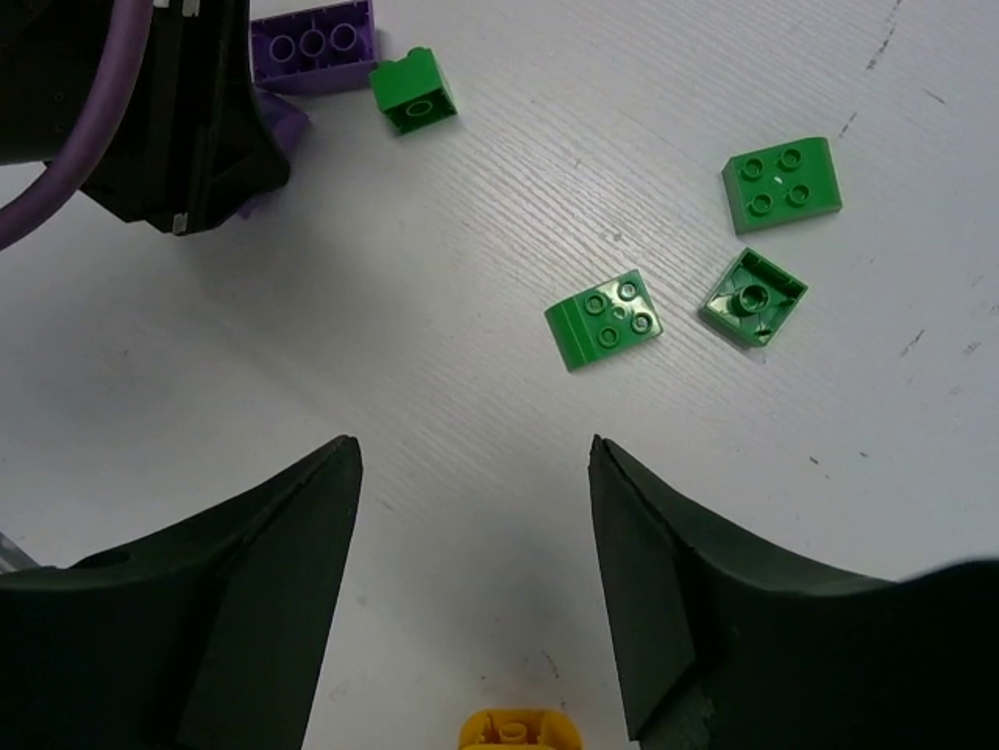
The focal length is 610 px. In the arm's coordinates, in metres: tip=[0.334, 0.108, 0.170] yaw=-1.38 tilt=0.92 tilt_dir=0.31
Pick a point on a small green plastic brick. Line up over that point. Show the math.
Small green plastic brick: pixel (778, 186)
Spot straight below the gripper: (533, 424)
Gap right in the image ≈ 0.109 m
Gap up in the image ≈ 0.107 m
Image right, in the arm's axes = (cos(yaw), sin(yaw)) = (cos(-1.38), sin(-1.38)) = (0.190, -0.982)
Image up, in the arm's axes = (-sin(yaw), cos(yaw)) = (0.982, 0.190)
Move = gap right × image right + gap up × image up = 0.109 × (0.190, -0.982) + 0.107 × (0.982, 0.190) = (0.126, -0.087) m
Target = tip + move = (0.334, 0.108) + (0.126, -0.087) = (0.460, 0.021) m
Length of the move = √(0.126² + (-0.087)²) = 0.153 m
Lined up already (within 0.02 m)? 0.153 ≥ 0.02, so no
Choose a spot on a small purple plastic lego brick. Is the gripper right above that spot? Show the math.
Small purple plastic lego brick: pixel (320, 50)
Spot straight below the gripper: (533, 424)
Gap right in the image ≈ -0.103 m
Gap up in the image ≈ 0.181 m
Image right, in the arm's axes = (cos(yaw), sin(yaw)) = (cos(-1.38), sin(-1.38)) = (0.190, -0.982)
Image up, in the arm's axes = (-sin(yaw), cos(yaw)) = (0.982, 0.190)
Move = gap right × image right + gap up × image up = -0.103 × (0.190, -0.982) + 0.181 × (0.982, 0.190) = (0.158, 0.136) m
Target = tip + move = (0.334, 0.108) + (0.158, 0.136) = (0.492, 0.244) m
Length of the move = √(0.158² + 0.136²) = 0.208 m
Lined up (within 0.02 m)? 0.208 ≥ 0.02, so no
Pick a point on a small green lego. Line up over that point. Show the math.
Small green lego: pixel (411, 86)
Spot straight below the gripper: (533, 424)
Gap right in the image ≈ -0.055 m
Gap up in the image ≈ 0.155 m
Image right, in the arm's axes = (cos(yaw), sin(yaw)) = (cos(-1.38), sin(-1.38)) = (0.190, -0.982)
Image up, in the arm's axes = (-sin(yaw), cos(yaw)) = (0.982, 0.190)
Move = gap right × image right + gap up × image up = -0.055 × (0.190, -0.982) + 0.155 × (0.982, 0.190) = (0.142, 0.083) m
Target = tip + move = (0.334, 0.108) + (0.142, 0.083) = (0.476, 0.191) m
Length of the move = √(0.142² + 0.083²) = 0.164 m
Lined up already (within 0.02 m)? 0.164 ≥ 0.02, so no
